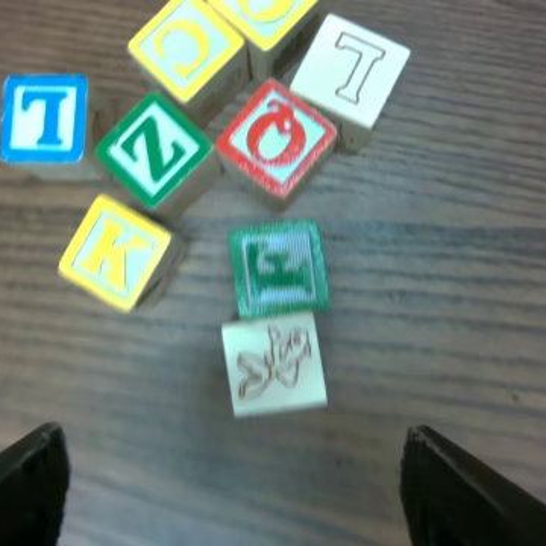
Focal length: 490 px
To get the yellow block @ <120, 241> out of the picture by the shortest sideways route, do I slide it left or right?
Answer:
left
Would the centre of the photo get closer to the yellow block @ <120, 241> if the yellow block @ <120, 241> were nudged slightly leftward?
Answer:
no
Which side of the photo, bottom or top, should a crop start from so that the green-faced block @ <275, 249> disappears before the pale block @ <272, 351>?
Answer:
top
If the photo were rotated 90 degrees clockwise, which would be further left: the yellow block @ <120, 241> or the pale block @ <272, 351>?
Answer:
the pale block
